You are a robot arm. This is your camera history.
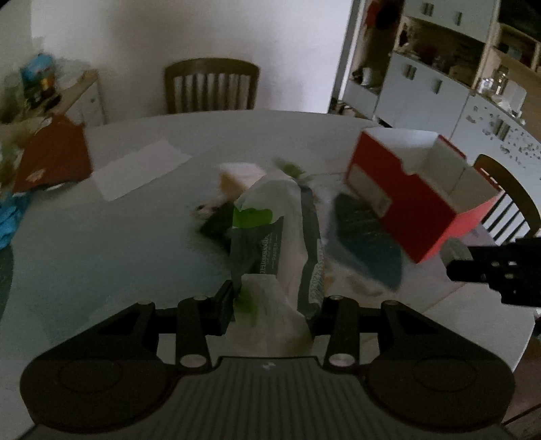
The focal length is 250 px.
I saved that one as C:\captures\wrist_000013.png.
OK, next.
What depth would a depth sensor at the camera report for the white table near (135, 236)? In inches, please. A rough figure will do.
12 inches
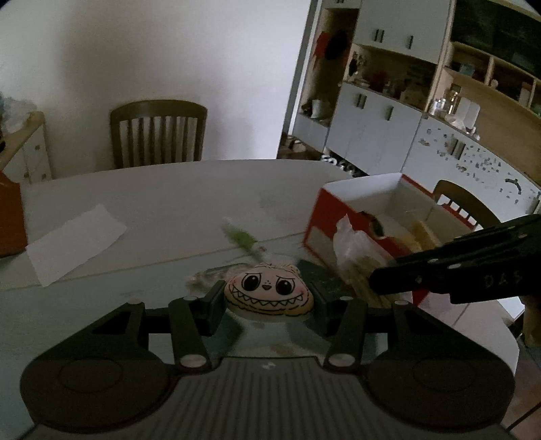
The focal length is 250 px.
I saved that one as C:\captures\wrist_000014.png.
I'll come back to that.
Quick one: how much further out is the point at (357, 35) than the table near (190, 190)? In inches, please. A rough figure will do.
56 inches
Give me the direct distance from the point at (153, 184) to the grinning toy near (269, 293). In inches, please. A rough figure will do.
17 inches
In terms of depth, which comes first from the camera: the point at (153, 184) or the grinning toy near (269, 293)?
the grinning toy near (269, 293)
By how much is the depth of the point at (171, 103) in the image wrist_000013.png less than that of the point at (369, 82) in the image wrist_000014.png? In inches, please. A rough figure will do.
47 inches
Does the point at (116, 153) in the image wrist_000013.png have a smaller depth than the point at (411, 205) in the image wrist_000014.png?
yes
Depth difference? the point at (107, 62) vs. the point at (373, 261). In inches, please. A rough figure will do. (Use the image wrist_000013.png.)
19 inches
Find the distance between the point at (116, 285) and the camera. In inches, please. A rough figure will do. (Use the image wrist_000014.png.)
11 inches
